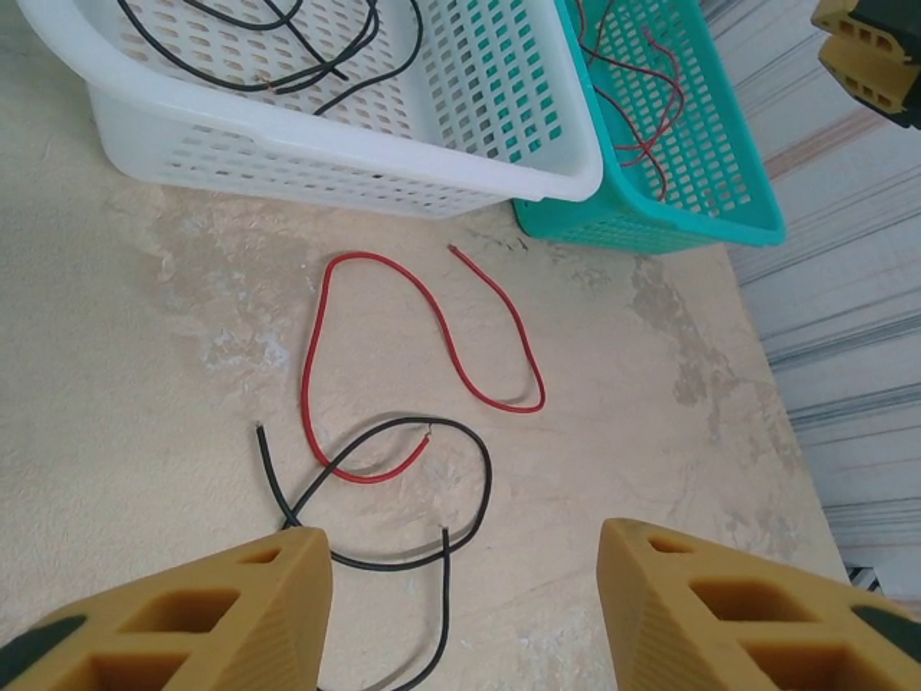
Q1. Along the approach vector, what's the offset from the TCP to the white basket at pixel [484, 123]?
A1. 0.31 m

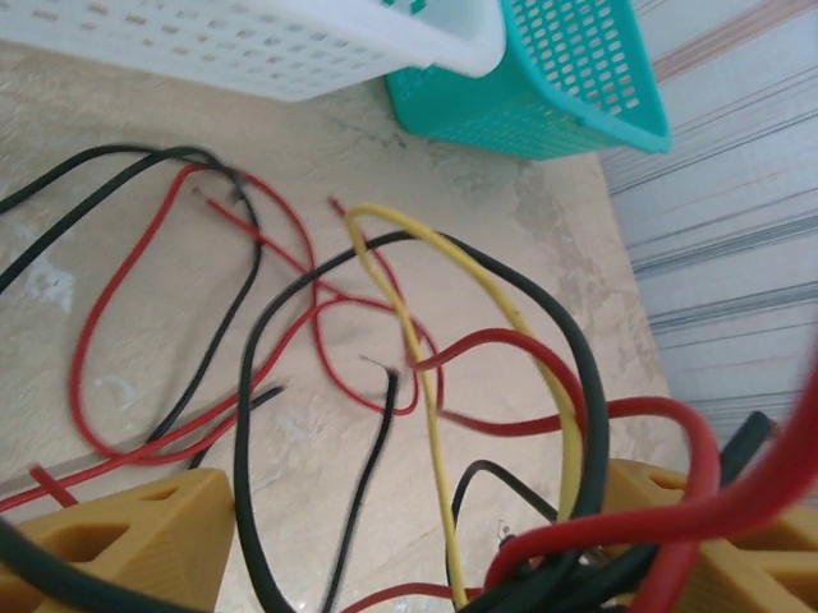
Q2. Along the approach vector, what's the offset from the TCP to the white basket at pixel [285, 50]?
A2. 0.14 m

